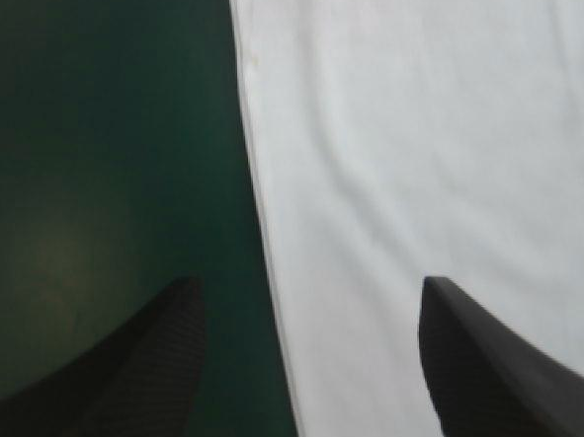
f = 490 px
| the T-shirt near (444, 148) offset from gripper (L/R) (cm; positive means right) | 6.3 |
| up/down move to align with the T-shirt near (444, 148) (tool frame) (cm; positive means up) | 0.5 |
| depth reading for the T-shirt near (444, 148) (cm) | 23.4 |
